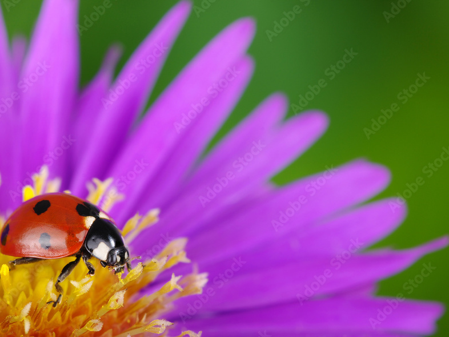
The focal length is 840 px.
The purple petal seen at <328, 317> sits 4.3 cm from the camera.
